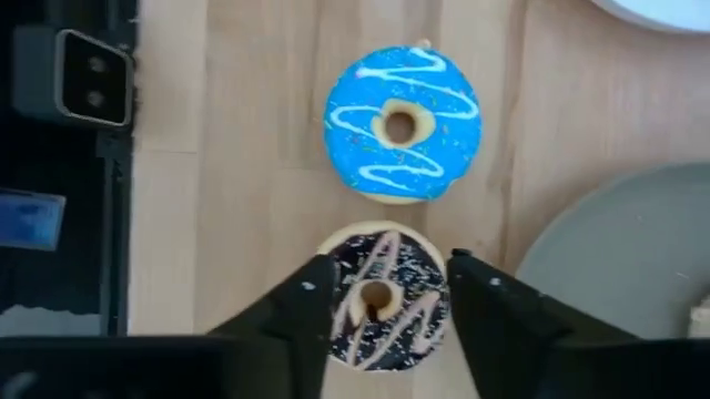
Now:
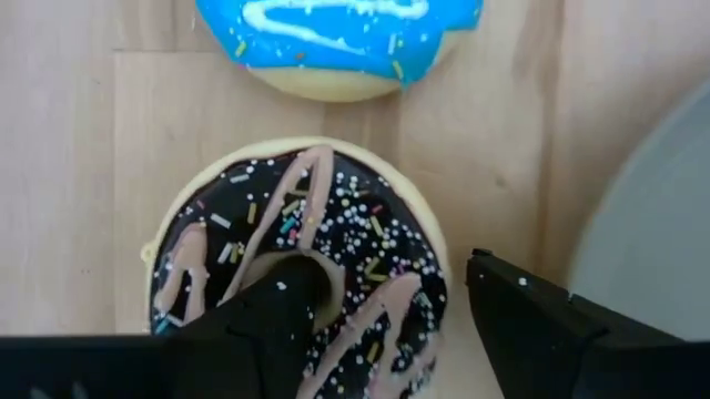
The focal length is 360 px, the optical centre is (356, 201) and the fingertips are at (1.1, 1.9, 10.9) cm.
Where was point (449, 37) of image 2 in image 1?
[453, 181]
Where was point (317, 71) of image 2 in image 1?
[391, 195]
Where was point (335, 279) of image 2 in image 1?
[397, 293]
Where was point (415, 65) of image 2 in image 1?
[436, 193]
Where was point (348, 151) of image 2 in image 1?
[406, 232]
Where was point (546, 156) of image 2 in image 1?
[504, 229]
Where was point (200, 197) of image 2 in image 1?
[336, 253]
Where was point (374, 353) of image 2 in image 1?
[416, 328]
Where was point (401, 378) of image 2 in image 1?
[428, 341]
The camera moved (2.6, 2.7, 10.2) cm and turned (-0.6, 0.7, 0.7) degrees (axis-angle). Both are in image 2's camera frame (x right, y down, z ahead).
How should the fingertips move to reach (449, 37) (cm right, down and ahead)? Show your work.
In image 1: (453, 181)
Lens distortion: small
With the camera's turn undone = (453, 181) rotated by (0.6, -0.7, -0.7) degrees = (448, 176)
Disparity in y = 176 - 37 = 139 px
Pixels from centre = 176 - 201 = -25 px
Depth = (focal length · move down - pixels from centre · move ahead) / disparity = (360 · 2.7 - (-25) · 10.2) / 139 = (972 - (-255)) / 139 = 1227 / 139 = 8.8 cm
Right of the camera = (x - centre x) · depth / focal length = (449 - 356) · 8.8 / 360 = 2.3 cm
Down from the camera = (y - centre y) · depth / focal length = (37 - 201) · 8.8 / 360 = -4.0 cm
From the fingertips = (right, down, depth) - fingertips = (2.3, -4.0, 8.8) - (1.1, 1.9, 10.9) = (1.2, -5.9, -2.1) cm
Is that point where the fingertips would close? no
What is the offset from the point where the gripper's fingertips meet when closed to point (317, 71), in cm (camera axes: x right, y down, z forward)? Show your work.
In image 1: (391, 195)
Lens distortion: small
With the camera's turn undone = (391, 195) rotated by (0.6, -0.7, -0.7) degrees = (386, 191)
Disparity in y = 191 - 71 = 120 px
Pixels from centre = 191 - 201 = -10 px
Depth = (focal length · move down - pixels from centre · move ahead) / disparity = (360 · 2.7 - (-10) · 10.2) / 120 = (972 - (-102)) / 120 = 1074 / 120 = 8.9 cm
Right of the camera = (x - centre x) · depth / focal length = (317 - 356) · 8.9 / 360 = -1.0 cm
Down from the camera = (y - centre y) · depth / focal length = (71 - 201) · 8.9 / 360 = -3.2 cm
From the fingertips = (right, down, depth) - fingertips = (-1.0, -3.2, 8.9) - (1.1, 1.9, 10.9) = (-2.1, -5.1, -2.0) cm
Is that point where the fingertips would close? no
